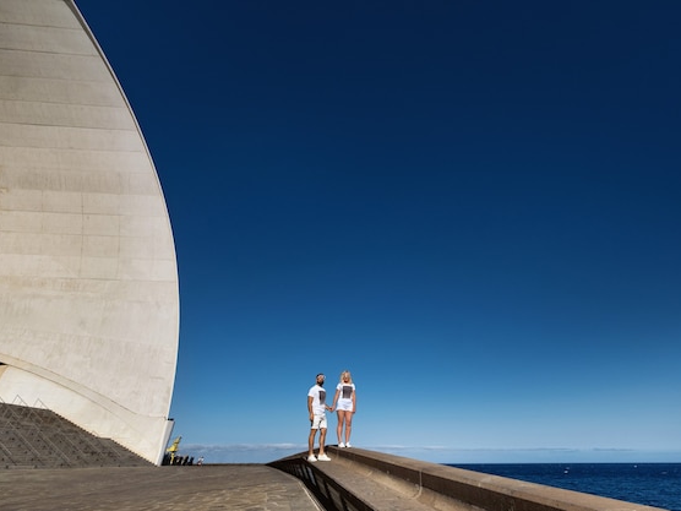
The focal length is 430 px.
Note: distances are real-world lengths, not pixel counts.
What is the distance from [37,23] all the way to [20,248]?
9053 mm

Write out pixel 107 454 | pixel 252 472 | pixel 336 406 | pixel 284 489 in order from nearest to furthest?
pixel 284 489 → pixel 336 406 → pixel 252 472 → pixel 107 454

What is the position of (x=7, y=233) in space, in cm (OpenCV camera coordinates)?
(-1430, -94, 1816)

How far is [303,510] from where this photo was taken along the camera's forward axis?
430cm

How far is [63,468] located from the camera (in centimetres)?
1015

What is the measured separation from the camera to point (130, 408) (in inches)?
693

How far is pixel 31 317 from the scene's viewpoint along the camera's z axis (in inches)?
701

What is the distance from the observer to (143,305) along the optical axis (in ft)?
62.7

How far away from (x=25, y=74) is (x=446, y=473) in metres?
21.2

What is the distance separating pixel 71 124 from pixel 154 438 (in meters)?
13.6

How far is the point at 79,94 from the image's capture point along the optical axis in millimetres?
17673

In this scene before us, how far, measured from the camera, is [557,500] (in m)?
1.52

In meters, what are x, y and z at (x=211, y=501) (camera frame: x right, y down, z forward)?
(-1.48, 2.82, 4.86)

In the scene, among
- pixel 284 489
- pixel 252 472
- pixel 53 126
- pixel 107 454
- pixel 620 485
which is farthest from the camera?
pixel 620 485

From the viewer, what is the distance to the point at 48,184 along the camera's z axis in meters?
18.2

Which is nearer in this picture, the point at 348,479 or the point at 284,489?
the point at 348,479

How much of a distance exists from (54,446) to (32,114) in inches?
525

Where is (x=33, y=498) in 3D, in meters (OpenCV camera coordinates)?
(-3.63, 2.87, 5.00)

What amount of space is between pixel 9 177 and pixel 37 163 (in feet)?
4.23

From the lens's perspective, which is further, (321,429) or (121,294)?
(121,294)

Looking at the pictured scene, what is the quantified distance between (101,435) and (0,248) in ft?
30.1

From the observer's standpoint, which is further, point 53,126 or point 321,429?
point 53,126

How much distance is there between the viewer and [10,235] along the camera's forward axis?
59.6ft
